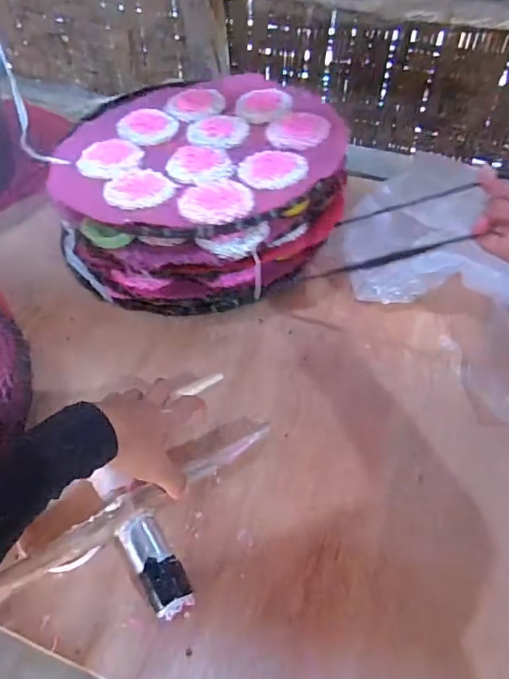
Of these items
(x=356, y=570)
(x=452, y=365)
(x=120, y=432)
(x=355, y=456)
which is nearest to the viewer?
(x=120, y=432)

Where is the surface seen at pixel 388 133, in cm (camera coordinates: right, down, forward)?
(25.4, -39.1, 90.7)

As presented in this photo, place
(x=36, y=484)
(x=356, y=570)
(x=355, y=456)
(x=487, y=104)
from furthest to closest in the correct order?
(x=487, y=104) > (x=355, y=456) > (x=356, y=570) > (x=36, y=484)

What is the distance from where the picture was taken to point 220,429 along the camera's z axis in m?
0.516

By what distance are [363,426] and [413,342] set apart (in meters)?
0.139

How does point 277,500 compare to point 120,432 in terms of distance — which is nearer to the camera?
point 120,432

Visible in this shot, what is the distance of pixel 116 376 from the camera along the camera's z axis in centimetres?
56.2

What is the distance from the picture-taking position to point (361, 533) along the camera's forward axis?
456 mm

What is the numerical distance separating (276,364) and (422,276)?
0.210m

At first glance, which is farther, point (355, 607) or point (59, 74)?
point (59, 74)

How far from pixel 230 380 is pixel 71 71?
0.899 metres

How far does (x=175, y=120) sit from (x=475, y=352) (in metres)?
0.492

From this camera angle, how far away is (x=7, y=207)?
2.465ft

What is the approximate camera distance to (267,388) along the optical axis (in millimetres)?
557

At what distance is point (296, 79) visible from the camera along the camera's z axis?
903 mm

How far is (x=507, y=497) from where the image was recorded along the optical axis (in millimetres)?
477

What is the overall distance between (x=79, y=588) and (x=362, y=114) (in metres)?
0.881

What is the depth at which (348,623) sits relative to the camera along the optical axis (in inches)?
16.41

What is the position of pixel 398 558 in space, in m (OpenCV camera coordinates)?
(0.133, 0.203, 0.443)

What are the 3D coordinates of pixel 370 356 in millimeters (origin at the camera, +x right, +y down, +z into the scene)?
(139, 21, 576)

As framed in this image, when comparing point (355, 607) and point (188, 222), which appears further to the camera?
point (188, 222)

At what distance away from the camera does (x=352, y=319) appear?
2.004ft

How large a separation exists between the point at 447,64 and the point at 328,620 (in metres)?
0.838
